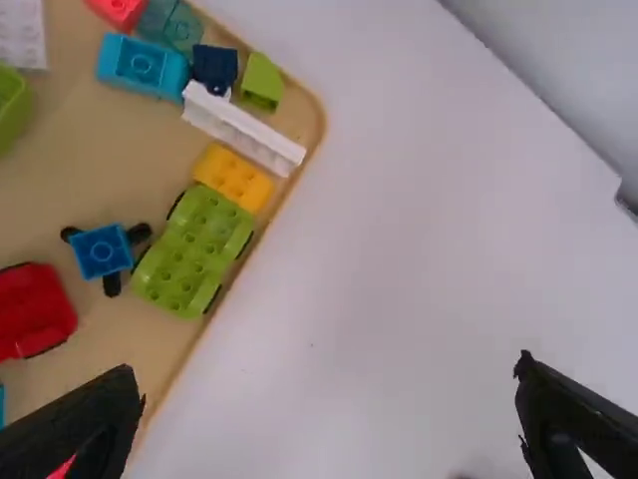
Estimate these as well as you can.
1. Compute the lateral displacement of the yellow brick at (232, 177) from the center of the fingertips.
7.5 cm left or so.
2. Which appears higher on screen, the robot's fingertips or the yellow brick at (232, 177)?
In the frame, the yellow brick at (232, 177) appears higher than the robot's fingertips.
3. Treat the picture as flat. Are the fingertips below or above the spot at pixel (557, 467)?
The fingertips appear above the spot at pixel (557, 467) in the picture.
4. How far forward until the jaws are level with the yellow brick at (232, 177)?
22.6 cm ahead.
